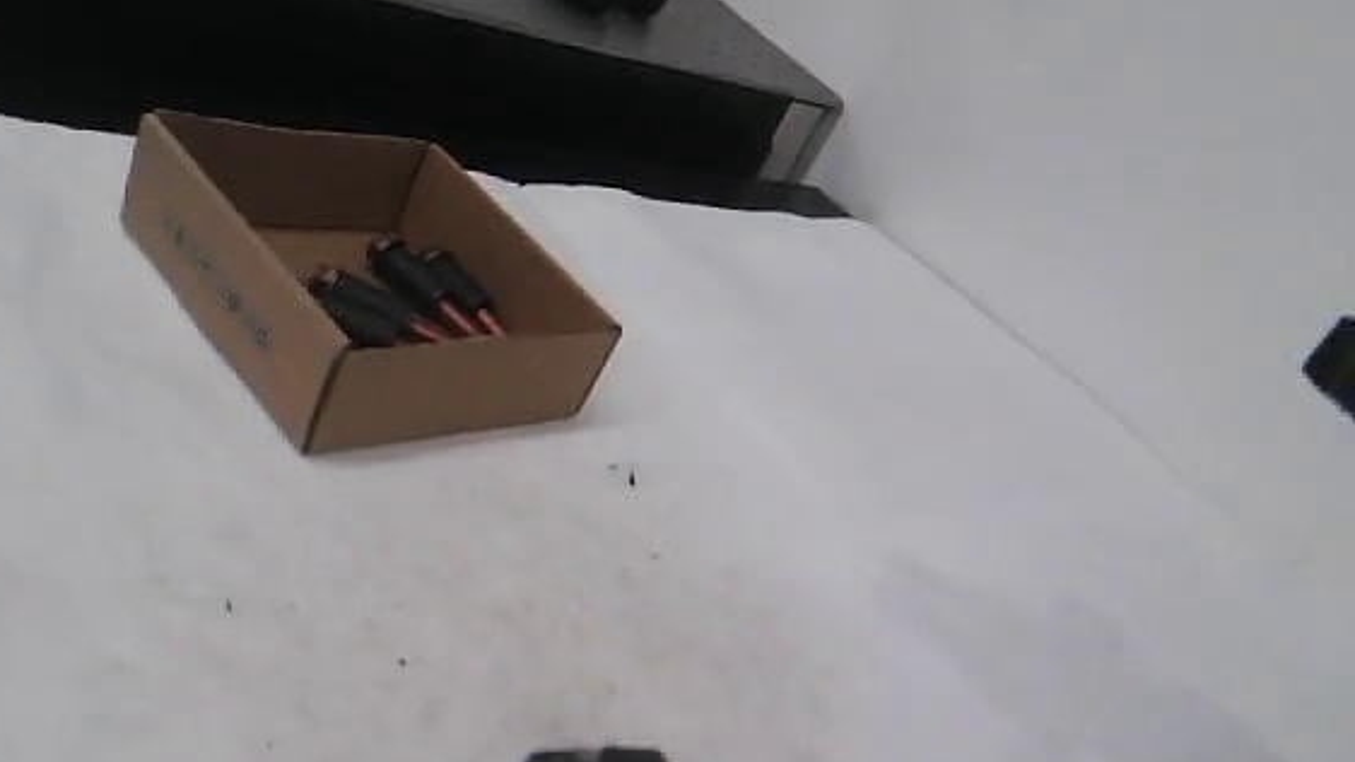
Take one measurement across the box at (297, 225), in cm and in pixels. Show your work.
True size ~ 17.7 cm
Edges: (186, 114), (500, 428)
Size in pixels = sqrt((500 - 186)**2 + (428 - 114)**2) = 444 px
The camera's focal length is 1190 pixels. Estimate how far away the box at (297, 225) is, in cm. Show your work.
Distance from the camera = focal length * true size / size in pixels = 1190 * 17.7 / 444 = 47.4 cm
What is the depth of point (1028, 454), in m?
0.756
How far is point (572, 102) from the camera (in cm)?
80.4
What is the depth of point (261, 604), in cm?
37.7
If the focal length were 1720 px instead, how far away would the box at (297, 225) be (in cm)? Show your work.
Distance from the camera = focal length * true size / size in pixels = 1720 * 17.7 / 444 = 68.6 cm
